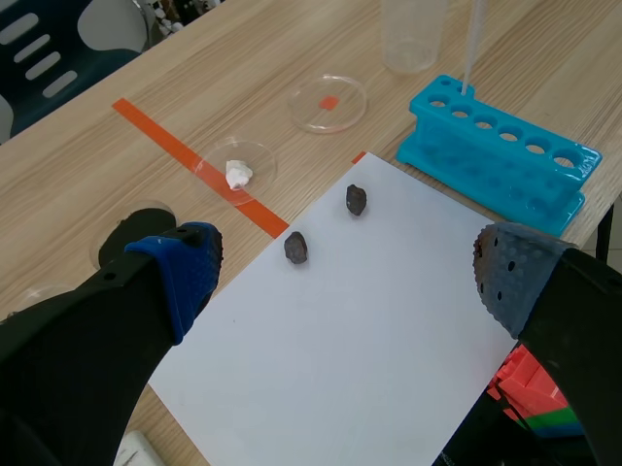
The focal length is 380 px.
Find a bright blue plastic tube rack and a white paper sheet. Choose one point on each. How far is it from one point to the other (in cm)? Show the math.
Bright blue plastic tube rack: pixel (505, 160), depth ≈ 32.2 cm
White paper sheet: pixel (369, 349), depth ≈ 29.8 cm
Difference in the image plane ≈ 19.4 cm
Depth difference = 32.2 − 29.8 = 2.4 cm
Straight-line distance = √(difference in the image plane² + depth difference²) = √(19.4² + 2.4²) = 19.5 cm
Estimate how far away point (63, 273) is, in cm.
37.2
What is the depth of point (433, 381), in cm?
28.1
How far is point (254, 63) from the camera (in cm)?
51.1
